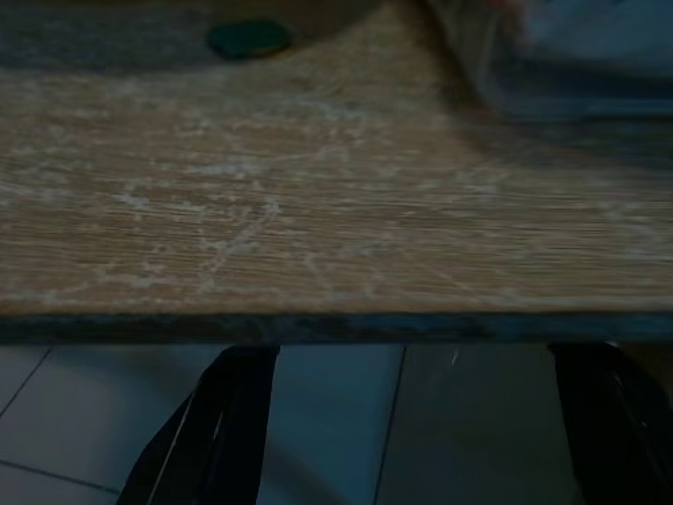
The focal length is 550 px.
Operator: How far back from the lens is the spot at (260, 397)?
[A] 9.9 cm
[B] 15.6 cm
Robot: [A] 9.9 cm
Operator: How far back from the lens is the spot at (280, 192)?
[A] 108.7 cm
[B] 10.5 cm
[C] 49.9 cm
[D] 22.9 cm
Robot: [B] 10.5 cm
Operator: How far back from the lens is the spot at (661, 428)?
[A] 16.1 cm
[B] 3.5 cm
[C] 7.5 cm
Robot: [C] 7.5 cm
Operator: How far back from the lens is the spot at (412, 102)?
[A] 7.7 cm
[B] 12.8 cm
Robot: [B] 12.8 cm
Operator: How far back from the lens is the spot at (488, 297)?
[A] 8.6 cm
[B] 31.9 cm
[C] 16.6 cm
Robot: [A] 8.6 cm
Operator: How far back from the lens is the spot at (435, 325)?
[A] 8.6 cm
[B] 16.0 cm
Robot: [A] 8.6 cm
